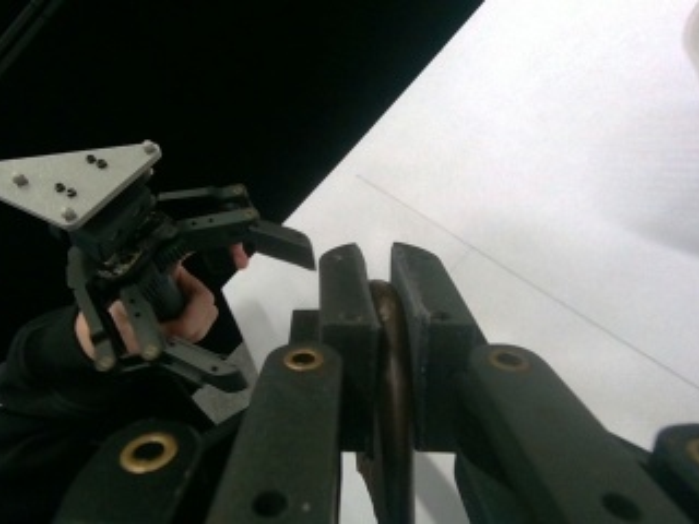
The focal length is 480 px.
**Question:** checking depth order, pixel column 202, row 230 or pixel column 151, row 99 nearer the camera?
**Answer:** Pixel column 202, row 230

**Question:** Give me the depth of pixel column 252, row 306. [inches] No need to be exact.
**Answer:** 20 inches

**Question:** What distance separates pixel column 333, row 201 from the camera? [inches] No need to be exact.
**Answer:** 20 inches

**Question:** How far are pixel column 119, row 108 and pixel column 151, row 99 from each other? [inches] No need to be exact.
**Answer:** 3 inches

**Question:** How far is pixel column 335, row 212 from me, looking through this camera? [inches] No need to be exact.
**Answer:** 20 inches

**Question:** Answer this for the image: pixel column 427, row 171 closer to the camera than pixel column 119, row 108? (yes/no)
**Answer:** Yes

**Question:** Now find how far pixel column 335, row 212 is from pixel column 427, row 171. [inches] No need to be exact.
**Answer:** 4 inches

